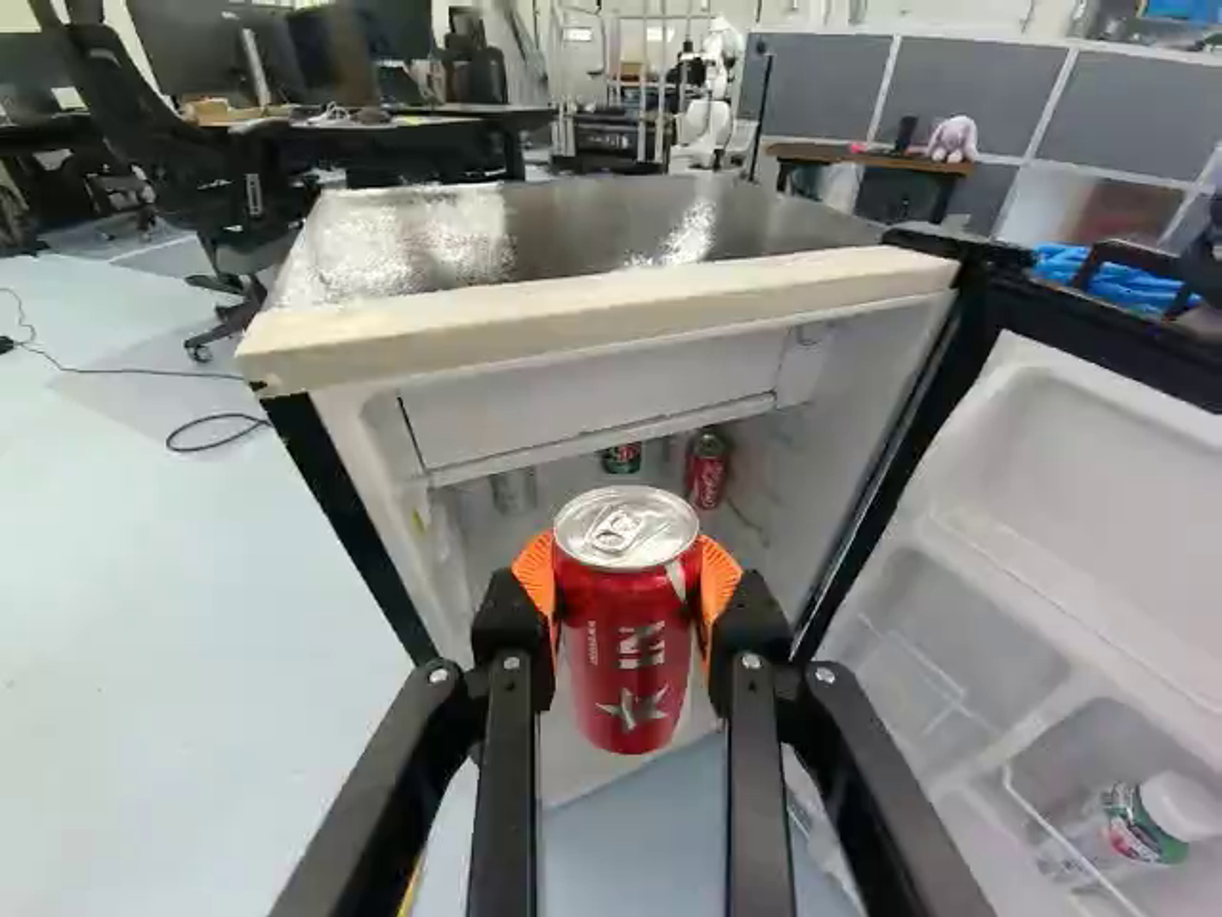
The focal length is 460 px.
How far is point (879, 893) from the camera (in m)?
0.088
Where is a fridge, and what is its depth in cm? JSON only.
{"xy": [974, 497], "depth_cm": 34.9}
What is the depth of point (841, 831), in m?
0.104
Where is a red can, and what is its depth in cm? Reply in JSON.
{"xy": [625, 554], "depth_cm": 15.9}
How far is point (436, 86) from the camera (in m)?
2.000
